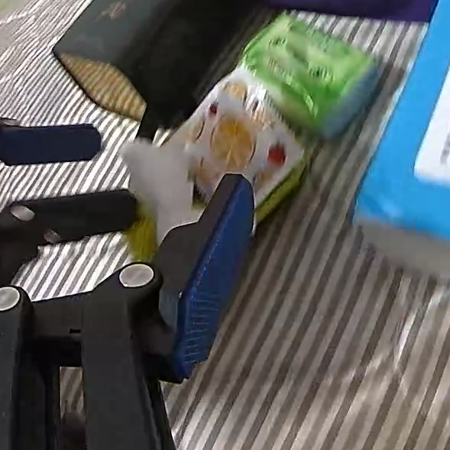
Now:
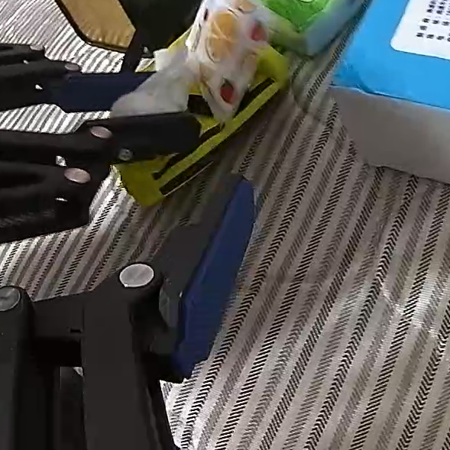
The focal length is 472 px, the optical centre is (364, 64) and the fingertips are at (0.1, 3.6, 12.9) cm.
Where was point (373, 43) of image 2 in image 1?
[396, 164]
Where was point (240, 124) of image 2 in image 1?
[260, 218]
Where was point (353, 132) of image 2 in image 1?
[374, 243]
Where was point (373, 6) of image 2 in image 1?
[394, 106]
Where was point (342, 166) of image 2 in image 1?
[362, 266]
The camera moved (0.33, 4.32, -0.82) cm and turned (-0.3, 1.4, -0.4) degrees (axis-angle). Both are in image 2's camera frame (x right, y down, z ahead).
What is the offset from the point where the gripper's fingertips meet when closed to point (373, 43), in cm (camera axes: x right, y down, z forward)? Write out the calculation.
Same point in image 1: (396, 164)
Lens distortion: small
With the camera's turn undone = (396, 164) rotated by (0.3, -1.4, 0.4) degrees = (384, 161)
Shift in y = 161 - 43 = 118 px
Pixels from centre = 161 - 64 = 97 px
Depth = (focal length × move down - pixels from centre × move ahead) / shift = (472 × 4.32 - 97 × (-0.82)) / 118 = (2039.04 - (-79.54)) / 118 = 2118.58 / 118 = 18.0 cm
Right of the camera = (x - centre x) × depth / focal length = (373 - 364) × 18.0 / 472 = 0.3 cm
Down from the camera = (y - centre y) × depth / focal length = (43 - 64) × 18.0 / 472 = -0.8 cm
Offset = (right, down, depth) - fingertips = (0.3, -0.8, 18.0) - (0.1, 3.6, 12.9) = (0.2, -4.4, 5.1) cm
Is that point where the fingertips would close? no
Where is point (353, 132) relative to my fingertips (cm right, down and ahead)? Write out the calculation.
Same point in image 1: (374, 243)
Lens distortion: too large to triangulate
Depth by eye ≈ 18.9 cm
Right of the camera = (x - centre x) × depth / focal length = (353 - 364) × 18.9 / 472 = -0.4 cm
Down from the camera = (y - centre y) × depth / focal length = (132 - 64) × 18.9 / 472 = 2.7 cm
Offset = (right, down, depth) - fingertips = (-0.4, 2.7, 18.9) - (0.1, 3.6, 12.9) = (-0.5, -0.9, 6.0) cm
Is that point where the fingertips would close? no
